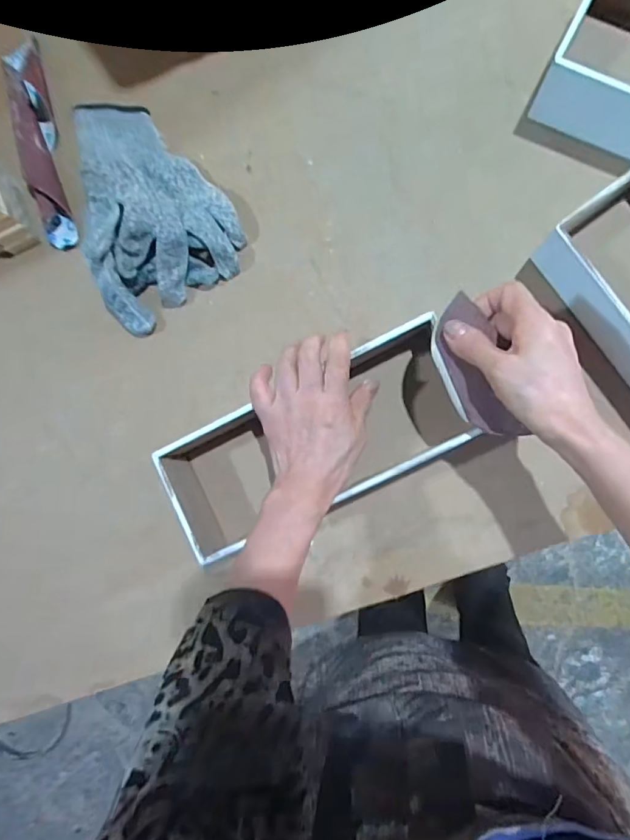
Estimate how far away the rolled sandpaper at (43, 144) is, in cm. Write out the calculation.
Opposite edges: (18, 47), (59, 250)
Real size: about 20.5 cm
Apparent size = sqrt((59 - 18)^2 + (250 - 47)^2) = 207 px
Focal length: about 480 px
Depth = focal length * real size / apparent size = 480 * 20.5 / 207 = 47.5 cm
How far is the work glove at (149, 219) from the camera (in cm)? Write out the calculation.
Opposite edges: (142, 107), (142, 336)
Real size: about 21.1 cm
Apparent size = 336 - 107 = 229 px
Depth = focal length * real size / apparent size = 480 * 21.1 / 229 = 44.2 cm
